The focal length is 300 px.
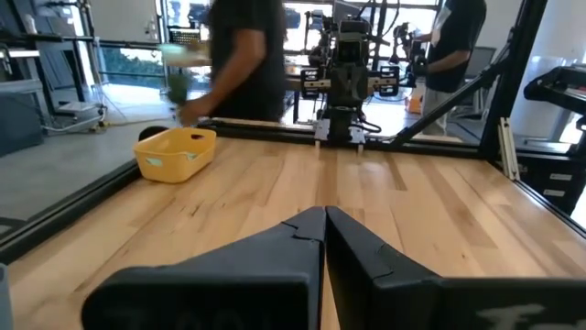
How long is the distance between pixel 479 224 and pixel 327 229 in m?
0.459

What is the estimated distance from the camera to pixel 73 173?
2.374 meters

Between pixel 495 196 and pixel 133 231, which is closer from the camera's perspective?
pixel 133 231

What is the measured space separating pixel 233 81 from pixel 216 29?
0.635ft

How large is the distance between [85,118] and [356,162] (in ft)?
12.777

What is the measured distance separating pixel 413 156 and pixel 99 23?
16.425 ft

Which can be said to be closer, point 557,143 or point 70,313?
point 70,313

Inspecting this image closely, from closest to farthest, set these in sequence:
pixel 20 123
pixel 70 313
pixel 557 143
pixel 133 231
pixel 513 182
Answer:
pixel 70 313, pixel 133 231, pixel 513 182, pixel 557 143, pixel 20 123

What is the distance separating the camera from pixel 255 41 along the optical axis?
912mm

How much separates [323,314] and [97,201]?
37.4cm

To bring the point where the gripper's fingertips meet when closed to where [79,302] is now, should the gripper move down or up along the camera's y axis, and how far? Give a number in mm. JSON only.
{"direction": "down", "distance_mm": 112}

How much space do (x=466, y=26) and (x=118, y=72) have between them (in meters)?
4.513

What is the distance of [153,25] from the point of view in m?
4.180

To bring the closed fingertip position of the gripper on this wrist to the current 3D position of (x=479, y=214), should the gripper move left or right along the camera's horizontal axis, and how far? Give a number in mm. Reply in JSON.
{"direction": "right", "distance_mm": 291}

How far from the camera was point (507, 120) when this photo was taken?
668 mm

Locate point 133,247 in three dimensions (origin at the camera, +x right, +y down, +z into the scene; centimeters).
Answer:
(-20.2, 9.8, 36.5)

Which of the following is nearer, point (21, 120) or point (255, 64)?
point (255, 64)

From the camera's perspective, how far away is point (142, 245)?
1.214 ft

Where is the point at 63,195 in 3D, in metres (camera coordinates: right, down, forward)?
(-1.626, 0.194, 2.053)

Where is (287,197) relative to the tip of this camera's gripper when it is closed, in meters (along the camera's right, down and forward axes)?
(-0.024, 0.031, 0.393)

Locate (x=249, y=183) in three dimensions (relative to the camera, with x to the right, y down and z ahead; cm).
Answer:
(-8.5, 2.9, 54.3)

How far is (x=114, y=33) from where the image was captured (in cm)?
419.7

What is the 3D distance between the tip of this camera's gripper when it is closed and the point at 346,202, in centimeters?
39.9

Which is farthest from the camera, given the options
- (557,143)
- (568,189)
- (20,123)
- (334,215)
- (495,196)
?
(20,123)

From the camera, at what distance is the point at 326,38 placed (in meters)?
0.603

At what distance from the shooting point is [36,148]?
2804mm

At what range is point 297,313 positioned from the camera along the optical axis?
36 mm
